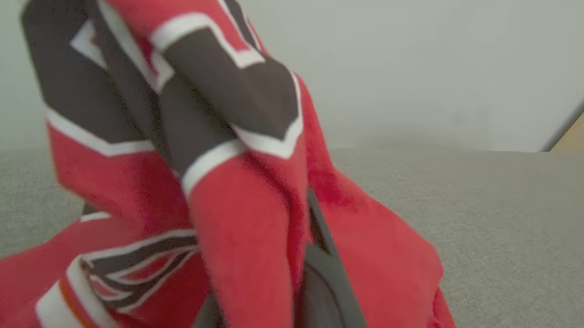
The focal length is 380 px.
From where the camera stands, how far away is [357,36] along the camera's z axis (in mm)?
499

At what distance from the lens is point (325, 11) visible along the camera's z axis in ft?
1.509

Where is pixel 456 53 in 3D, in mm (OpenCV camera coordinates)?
(249, -168, 579)

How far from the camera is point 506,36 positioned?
0.592 meters

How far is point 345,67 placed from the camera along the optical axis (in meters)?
0.524

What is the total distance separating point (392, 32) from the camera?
511 mm

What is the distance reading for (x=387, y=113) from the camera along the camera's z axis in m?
0.619

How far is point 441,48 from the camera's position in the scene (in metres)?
0.560

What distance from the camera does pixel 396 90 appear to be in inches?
23.25

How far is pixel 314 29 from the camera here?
47.2cm
